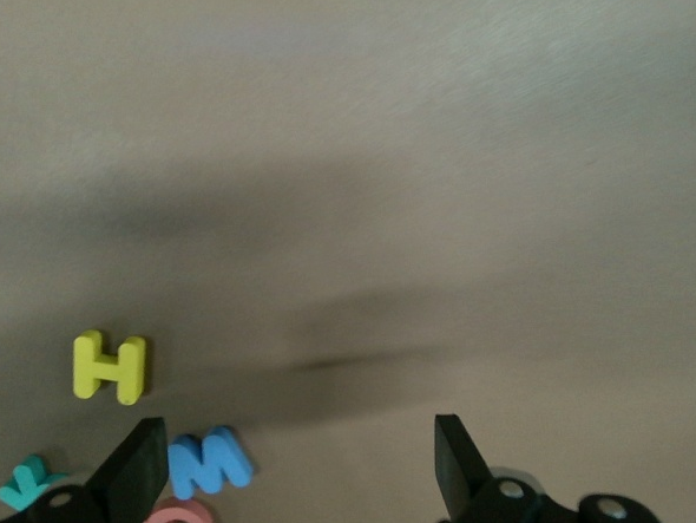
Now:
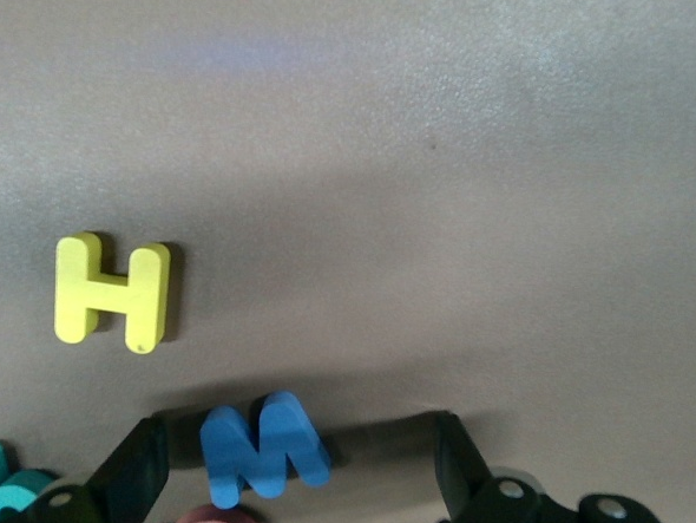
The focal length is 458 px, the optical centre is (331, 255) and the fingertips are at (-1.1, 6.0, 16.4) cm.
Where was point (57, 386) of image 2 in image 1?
[74, 423]
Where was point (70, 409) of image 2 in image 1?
[83, 435]
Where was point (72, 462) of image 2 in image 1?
[85, 469]
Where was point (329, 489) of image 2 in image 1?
[252, 488]
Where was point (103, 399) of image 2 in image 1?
[104, 431]
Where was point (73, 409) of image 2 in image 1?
[85, 435]
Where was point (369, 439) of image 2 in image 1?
[276, 456]
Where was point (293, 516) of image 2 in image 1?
[229, 505]
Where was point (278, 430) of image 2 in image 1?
[215, 452]
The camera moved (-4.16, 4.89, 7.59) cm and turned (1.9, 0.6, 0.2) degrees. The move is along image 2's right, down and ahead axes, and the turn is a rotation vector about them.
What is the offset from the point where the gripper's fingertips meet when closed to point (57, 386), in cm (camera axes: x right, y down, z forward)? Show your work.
Match in image 1: (74, 423)
Lens distortion: small
Without the rotation = (74, 423) rotated by (-1.9, -0.6, -0.2) degrees = (65, 442)
Parallax in y = 442 - 386 = 56 px
Pixels from centre = 442 - 255 = 187 px
Depth = (focal length * move down - pixels from centre * move ahead) / parallax = (458 * 4.89 - 187 * 7.59) / 56 = (2239.62 - 1419.33) / 56 = 820.29 / 56 = 14.6 cm
Right of the camera ~ -8.9 cm
Down from the camera ~ 4.2 cm
Offset = (right, down, depth) - fingertips = (-8.9, 4.2, 14.6) - (-1.1, 6.0, 16.4) = (-7.8, -1.8, -1.8) cm
Between the fingers? no
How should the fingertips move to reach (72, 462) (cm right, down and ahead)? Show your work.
Match in image 1: (85, 469)
Lens distortion: small, but the point shifts too little to triangulate reliably
Estimated depth ~ 15.0 cm
Right of the camera ~ -8.6 cm
Down from the camera ~ 6.9 cm
Offset = (right, down, depth) - fingertips = (-8.6, 6.9, 15.0) - (-1.1, 6.0, 16.4) = (-7.5, 0.9, -1.4) cm
Between the fingers? no
